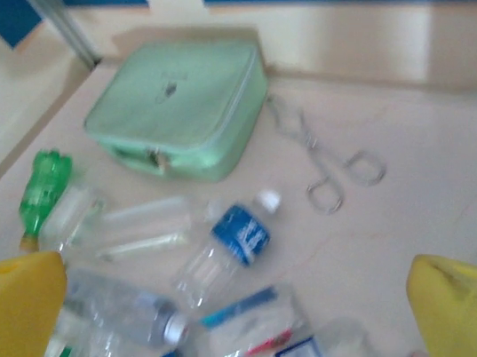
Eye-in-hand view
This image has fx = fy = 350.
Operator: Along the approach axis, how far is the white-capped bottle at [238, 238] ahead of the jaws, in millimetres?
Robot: about 237 millimeters
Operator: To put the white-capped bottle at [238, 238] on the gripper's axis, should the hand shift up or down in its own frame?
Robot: down
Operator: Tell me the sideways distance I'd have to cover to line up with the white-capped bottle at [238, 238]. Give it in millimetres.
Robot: right: 4 millimeters
